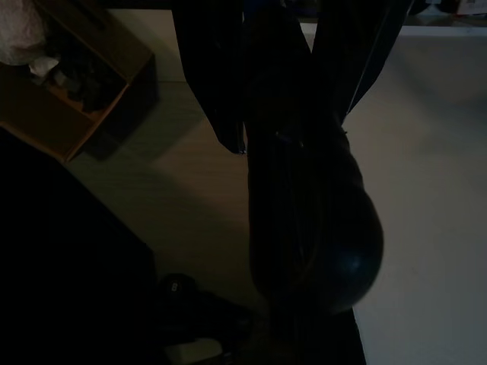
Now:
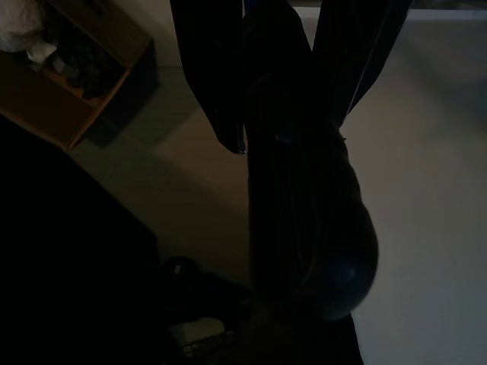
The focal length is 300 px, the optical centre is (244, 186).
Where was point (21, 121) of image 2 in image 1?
[20, 132]
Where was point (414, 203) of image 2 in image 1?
[418, 207]
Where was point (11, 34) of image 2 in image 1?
[13, 48]
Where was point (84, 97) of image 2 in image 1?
[83, 110]
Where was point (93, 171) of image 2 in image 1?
[91, 185]
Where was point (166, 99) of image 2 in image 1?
[165, 113]
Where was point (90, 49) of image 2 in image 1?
[92, 63]
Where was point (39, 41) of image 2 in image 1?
[42, 55]
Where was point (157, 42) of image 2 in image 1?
[157, 57]
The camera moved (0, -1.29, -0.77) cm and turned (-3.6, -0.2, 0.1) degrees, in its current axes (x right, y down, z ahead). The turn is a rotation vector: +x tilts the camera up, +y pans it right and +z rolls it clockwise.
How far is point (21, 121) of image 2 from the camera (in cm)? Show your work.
Same point in image 1: (20, 132)
Lens distortion: small
Corrected for the turn = (20, 132) rotated by (3.6, 0.2, -0.1) degrees = (19, 113)
Disparity in y = 113 - 121 = -8 px, too small to triangulate
Depth by eye ~ 59.1 cm
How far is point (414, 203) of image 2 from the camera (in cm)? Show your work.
Same point in image 1: (418, 207)
Lens distortion: small
Corrected for the turn = (418, 207) rotated by (3.6, 0.2, -0.1) degrees = (419, 188)
Disparity in y = 188 - 203 = -15 px
Pixels from centre = 188 - 186 = 2 px
Depth = (focal length * move down - pixels from centre * move ahead) / disparity = (300 * (-1.29) - 2 * (-0.77)) / (-15) = (-387 - (-1.54)) / (-15) = -385.46 / (-15) = 25.7 cm
